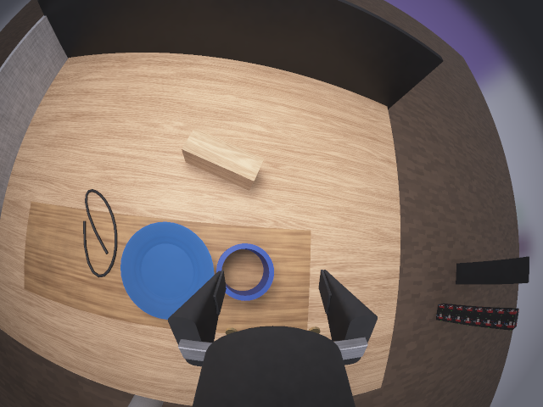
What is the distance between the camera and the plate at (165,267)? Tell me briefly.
0.351 m or so.

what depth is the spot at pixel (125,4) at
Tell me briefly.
Roughly 0.281 m from the viewpoint.

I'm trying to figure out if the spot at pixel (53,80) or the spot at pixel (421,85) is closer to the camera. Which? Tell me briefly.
The spot at pixel (53,80), I think.

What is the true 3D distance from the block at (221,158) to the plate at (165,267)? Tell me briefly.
I'd say 0.213 m.

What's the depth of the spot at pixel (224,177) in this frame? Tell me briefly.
Depth: 0.405 m.

